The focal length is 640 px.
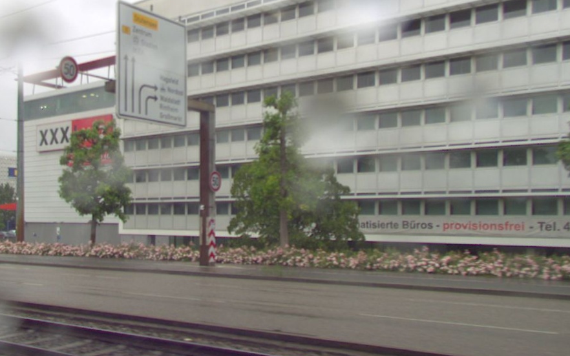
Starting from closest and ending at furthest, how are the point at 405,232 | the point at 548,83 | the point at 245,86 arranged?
the point at 548,83 → the point at 405,232 → the point at 245,86

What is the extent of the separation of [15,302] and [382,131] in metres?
45.1

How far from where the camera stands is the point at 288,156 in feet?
85.0

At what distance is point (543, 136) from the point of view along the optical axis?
49076 mm

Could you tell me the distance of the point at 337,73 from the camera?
2182 inches

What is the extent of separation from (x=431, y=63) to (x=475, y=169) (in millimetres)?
8608

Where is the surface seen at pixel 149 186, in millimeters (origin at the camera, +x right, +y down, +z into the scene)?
(-14261, 813, 67048)

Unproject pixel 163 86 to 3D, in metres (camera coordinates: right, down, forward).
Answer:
(-3.92, -2.91, 20.76)

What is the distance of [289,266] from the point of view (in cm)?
2393

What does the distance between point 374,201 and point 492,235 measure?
8.95 m

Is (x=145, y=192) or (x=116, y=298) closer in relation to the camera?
(x=116, y=298)

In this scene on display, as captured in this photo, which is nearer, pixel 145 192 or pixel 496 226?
pixel 496 226

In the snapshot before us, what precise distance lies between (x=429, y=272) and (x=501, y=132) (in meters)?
31.3

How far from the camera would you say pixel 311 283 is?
19.5 metres

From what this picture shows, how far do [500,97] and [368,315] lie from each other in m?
40.8

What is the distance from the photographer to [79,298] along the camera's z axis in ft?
45.3

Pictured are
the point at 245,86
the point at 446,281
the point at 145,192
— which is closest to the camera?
the point at 446,281

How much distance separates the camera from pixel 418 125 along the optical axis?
53.5 m

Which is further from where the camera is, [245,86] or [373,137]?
[245,86]

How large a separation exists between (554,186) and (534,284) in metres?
30.4

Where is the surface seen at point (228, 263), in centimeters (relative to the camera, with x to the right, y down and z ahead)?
(-224, 330, 2548)

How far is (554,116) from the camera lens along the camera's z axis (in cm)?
4884

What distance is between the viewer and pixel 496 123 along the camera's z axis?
50622 millimetres
